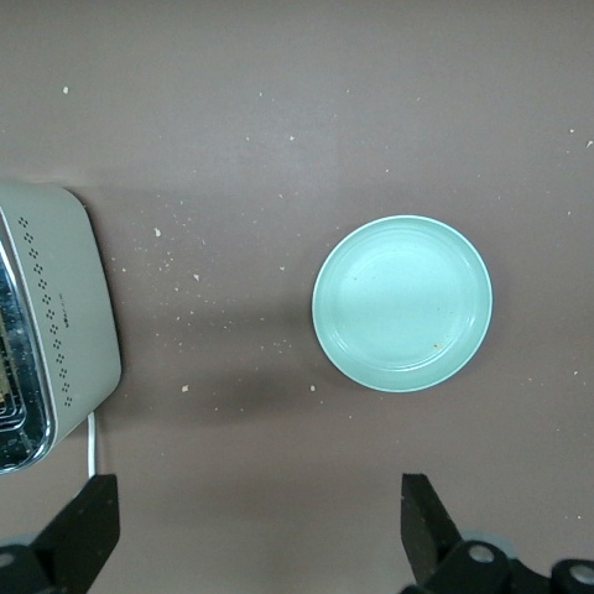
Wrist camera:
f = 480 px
In terms of the image's left and right, which way does the toaster go to reach the blue plate at pixel (402, 293)?
right
Is the blue plate at pixel (402, 293) narrower than a width of 0.081 m?
no
